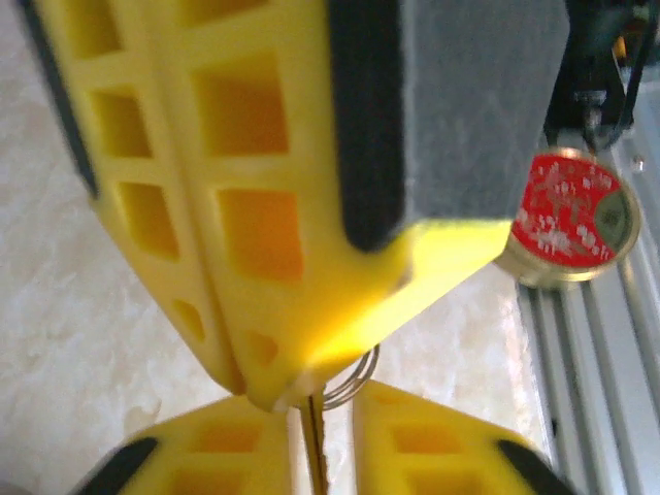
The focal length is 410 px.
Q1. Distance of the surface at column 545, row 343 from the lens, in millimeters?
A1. Along the camera's viewing axis, the surface at column 545, row 343 is 292 millimeters out.

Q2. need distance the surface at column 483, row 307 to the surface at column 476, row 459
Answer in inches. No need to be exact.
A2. The distance of the surface at column 483, row 307 from the surface at column 476, row 459 is about 10 inches.

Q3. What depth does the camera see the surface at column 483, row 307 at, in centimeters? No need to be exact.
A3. In this image, the depth of the surface at column 483, row 307 is roughly 30 centimeters.

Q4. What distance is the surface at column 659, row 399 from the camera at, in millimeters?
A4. The surface at column 659, row 399 appears at a camera distance of 268 millimeters.

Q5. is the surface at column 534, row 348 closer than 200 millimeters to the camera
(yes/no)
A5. No

